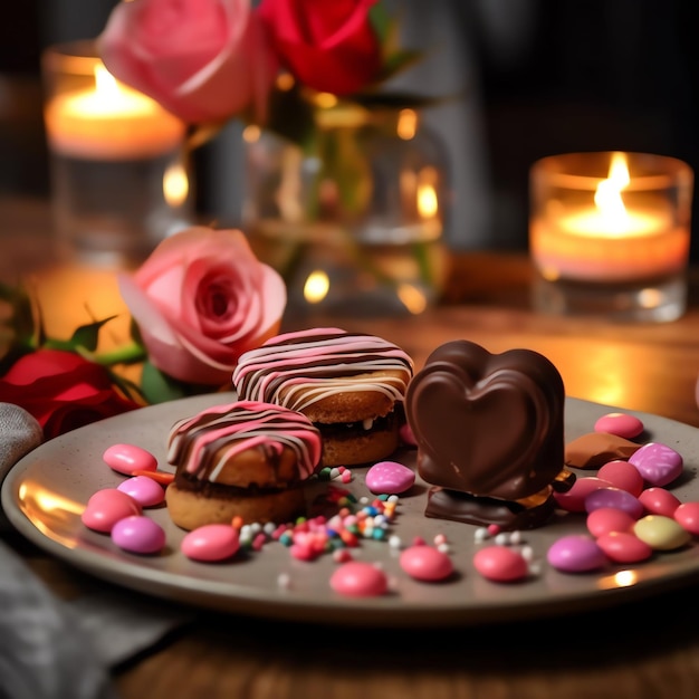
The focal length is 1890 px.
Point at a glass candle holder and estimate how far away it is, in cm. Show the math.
Pixel: (109, 162)
Edges: (74, 44), (141, 260)
Size in the image = √((141 - 74)² + (260 - 44)²) = 226 px
Physical size ≈ 9.8 cm
Distance from the camera = focal length × physical size / size in the image = 1890 × 9.8 / 226 = 82.0 cm
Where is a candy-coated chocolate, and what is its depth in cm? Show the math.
Pixel: (661, 533)
Edges: (633, 525), (689, 539)
Size in the image = √((689 - 633)² + (539 - 525)²) = 58 px
Physical size ≈ 1.5 cm
Distance from the camera = focal length × physical size / size in the image = 1890 × 1.5 / 58 = 48.9 cm
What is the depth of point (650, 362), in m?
0.69
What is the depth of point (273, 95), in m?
0.69
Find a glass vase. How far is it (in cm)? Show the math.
Pixel: (350, 212)
Edges: (254, 127), (423, 308)
Size in the image = √((423 - 254)² + (308 - 127)²) = 248 px
Physical size ≈ 9.5 cm
Distance from the camera = focal length × physical size / size in the image = 1890 × 9.5 / 248 = 72.4 cm
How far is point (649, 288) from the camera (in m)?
0.74
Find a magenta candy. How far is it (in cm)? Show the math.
Pixel: (614, 501)
Edges: (586, 497), (642, 506)
Size in the image = √((642 - 586)² + (506 - 497)²) = 57 px
Physical size ≈ 1.5 cm
Distance from the camera = focal length × physical size / size in the image = 1890 × 1.5 / 57 = 49.7 cm
